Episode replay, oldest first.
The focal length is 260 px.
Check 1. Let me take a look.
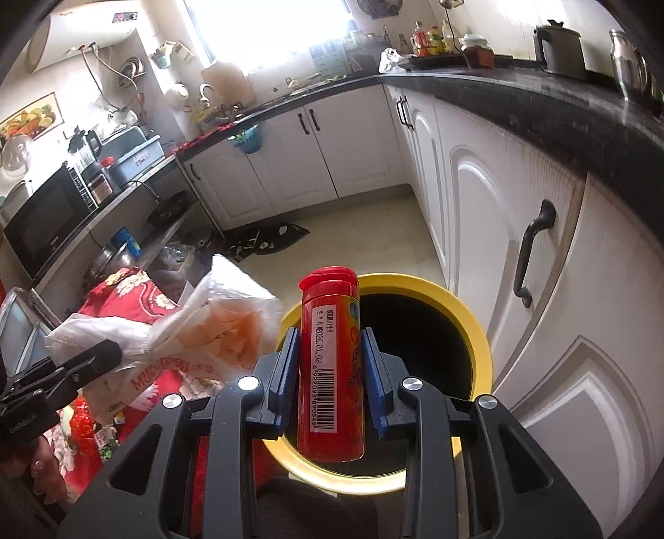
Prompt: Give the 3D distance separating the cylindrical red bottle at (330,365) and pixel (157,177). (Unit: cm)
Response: 186.1

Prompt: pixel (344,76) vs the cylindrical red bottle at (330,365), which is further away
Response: pixel (344,76)

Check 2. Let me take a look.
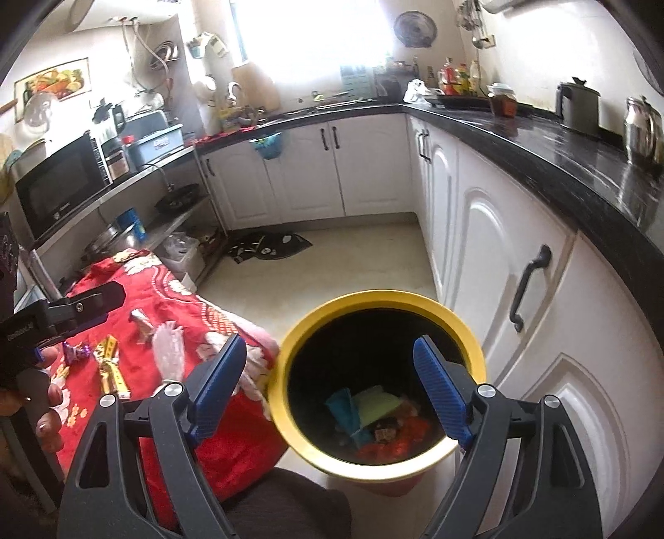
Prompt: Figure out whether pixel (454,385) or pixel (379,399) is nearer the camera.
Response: pixel (454,385)

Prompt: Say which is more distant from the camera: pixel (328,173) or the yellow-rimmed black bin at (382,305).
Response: pixel (328,173)

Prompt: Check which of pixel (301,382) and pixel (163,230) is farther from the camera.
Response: pixel (163,230)

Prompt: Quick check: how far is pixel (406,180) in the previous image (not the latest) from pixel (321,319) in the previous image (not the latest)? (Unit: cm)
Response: 141.4

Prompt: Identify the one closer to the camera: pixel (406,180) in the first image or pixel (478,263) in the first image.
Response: pixel (478,263) in the first image

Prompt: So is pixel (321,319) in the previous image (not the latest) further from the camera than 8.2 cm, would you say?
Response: Yes.

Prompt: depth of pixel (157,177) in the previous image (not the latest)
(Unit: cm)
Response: 135.9

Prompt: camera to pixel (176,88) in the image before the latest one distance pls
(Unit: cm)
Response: 121.3

